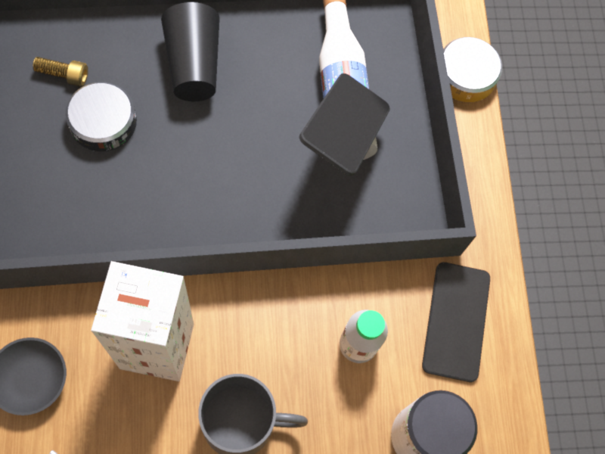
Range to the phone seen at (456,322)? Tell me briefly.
Looks like 100.6cm.
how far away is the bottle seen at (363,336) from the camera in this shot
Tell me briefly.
Estimated at 90.2cm.
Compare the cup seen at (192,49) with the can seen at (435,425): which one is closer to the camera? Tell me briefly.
Should be the can.
